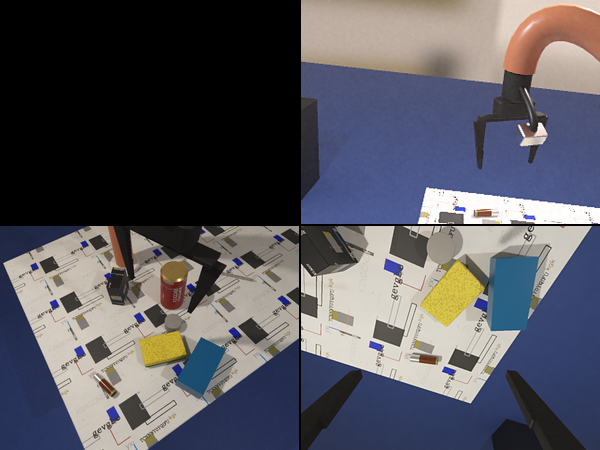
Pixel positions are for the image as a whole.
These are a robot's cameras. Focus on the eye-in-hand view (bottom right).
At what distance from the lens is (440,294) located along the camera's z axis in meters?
0.292

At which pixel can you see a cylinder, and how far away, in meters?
(440, 248), 0.258 meters

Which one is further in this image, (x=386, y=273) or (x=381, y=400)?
(x=381, y=400)

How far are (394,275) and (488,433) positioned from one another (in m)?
1.775

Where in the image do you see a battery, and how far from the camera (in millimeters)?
[423,359], 372 millimeters

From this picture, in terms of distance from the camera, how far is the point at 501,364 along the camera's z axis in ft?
3.992

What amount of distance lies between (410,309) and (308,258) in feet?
0.546

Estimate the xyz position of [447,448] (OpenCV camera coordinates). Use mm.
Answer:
(-33, 1200, 1770)

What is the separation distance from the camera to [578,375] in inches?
48.91

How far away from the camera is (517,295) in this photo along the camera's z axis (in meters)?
0.266

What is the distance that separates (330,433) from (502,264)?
2296 millimetres

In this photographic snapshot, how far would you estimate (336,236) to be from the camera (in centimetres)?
26.5

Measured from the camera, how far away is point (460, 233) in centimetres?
26.9

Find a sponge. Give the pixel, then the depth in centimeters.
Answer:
(452, 294), 29.0 centimeters

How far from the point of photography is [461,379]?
0.419 metres

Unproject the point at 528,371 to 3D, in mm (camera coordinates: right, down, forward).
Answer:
(598, 255, 1241)

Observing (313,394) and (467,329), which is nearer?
(467,329)

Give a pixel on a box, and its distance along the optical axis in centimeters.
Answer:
[324,250], 23.0 centimeters

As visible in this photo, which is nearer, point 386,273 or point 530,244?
point 530,244

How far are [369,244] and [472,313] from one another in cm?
22.3

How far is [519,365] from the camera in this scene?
121.9 cm

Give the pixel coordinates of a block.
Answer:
(510,291)
